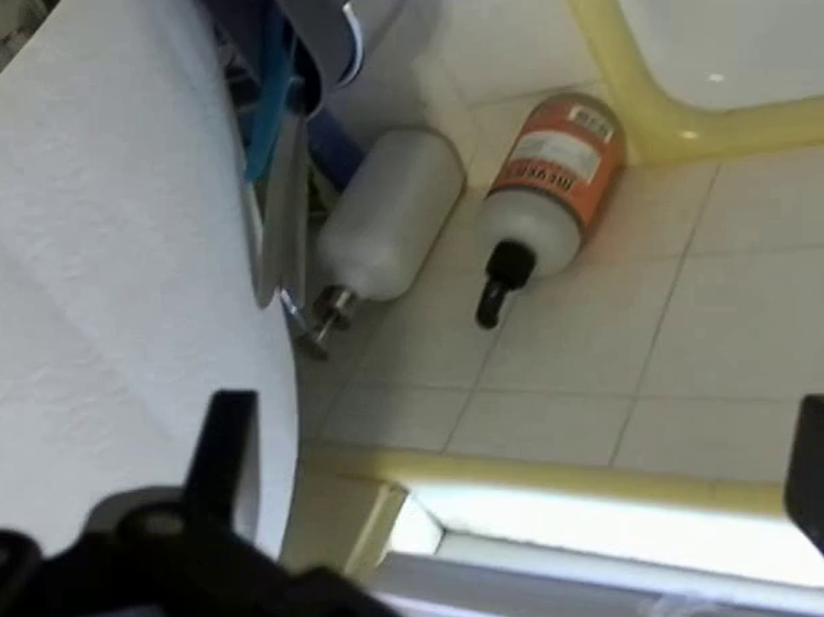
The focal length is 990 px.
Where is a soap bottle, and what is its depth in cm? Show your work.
Pixel: (563, 164)
Edges: (490, 186), (584, 237)
Span in the image = sqrt((584 - 490)**2 + (237 - 186)**2) = 107 px
Real span ~ 6.7 cm
Depth = focal length * real span / span in the image = 990 * 6.7 / 107 = 62.0 cm
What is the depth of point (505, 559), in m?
0.556
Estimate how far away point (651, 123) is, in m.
0.660
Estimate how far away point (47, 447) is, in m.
0.388
